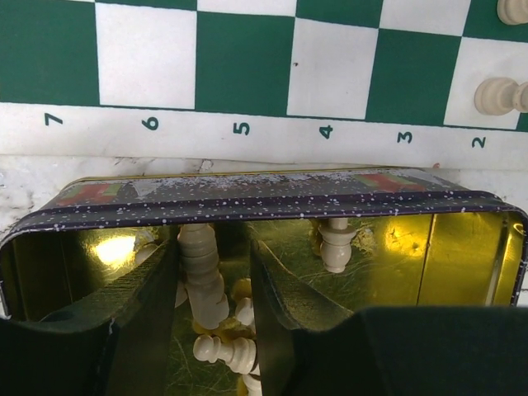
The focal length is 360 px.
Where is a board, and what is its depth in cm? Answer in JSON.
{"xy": [282, 82], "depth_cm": 14.4}
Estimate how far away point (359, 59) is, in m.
0.145
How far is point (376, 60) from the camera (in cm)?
14.6
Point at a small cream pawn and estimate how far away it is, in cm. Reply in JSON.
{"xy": [337, 234], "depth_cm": 14.9}
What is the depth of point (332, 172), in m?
0.148
